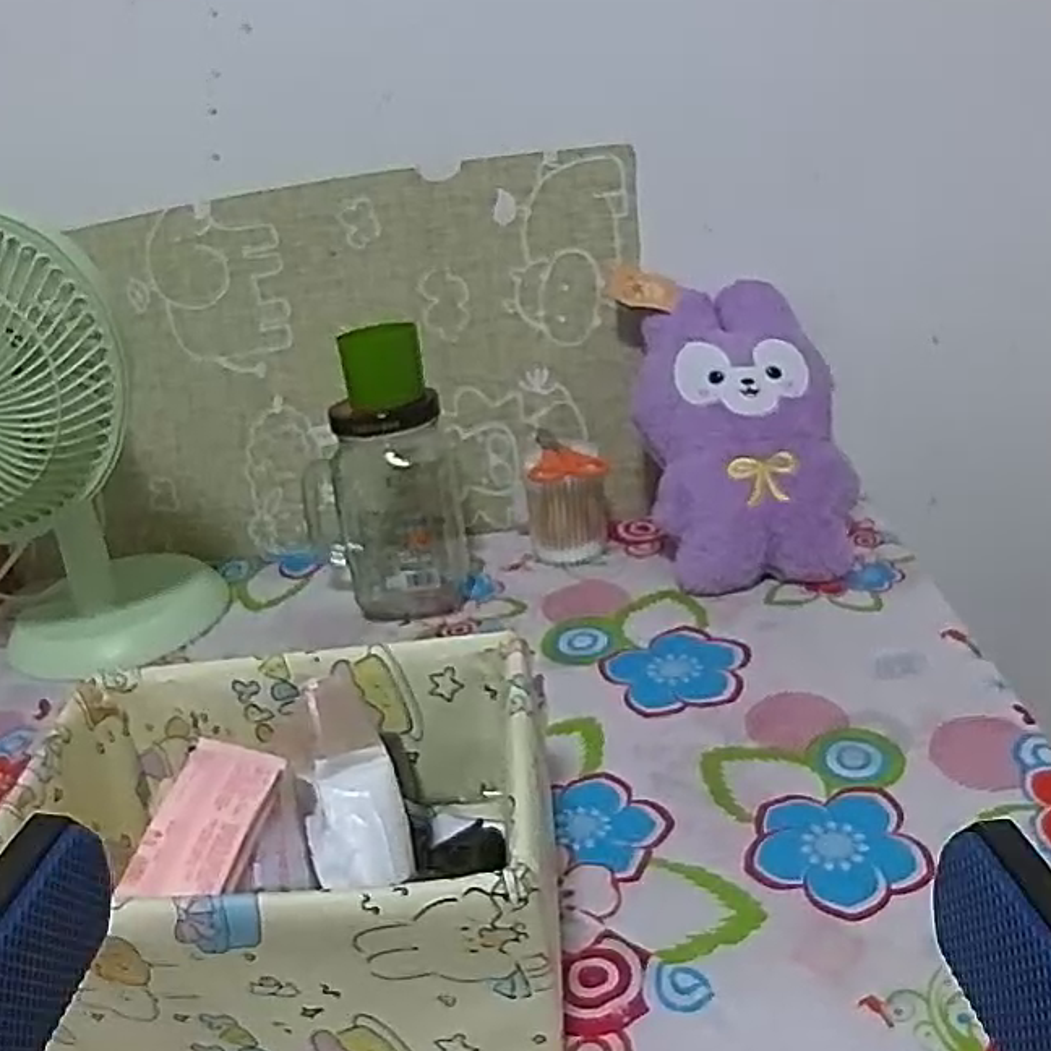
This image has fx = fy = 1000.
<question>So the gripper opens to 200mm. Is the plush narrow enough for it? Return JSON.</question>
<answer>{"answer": true}</answer>
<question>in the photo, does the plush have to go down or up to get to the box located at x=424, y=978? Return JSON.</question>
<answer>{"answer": "down"}</answer>
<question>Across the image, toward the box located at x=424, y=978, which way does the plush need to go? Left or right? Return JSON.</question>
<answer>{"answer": "left"}</answer>
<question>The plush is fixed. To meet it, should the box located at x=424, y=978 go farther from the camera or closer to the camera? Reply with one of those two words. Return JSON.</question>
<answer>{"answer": "farther"}</answer>
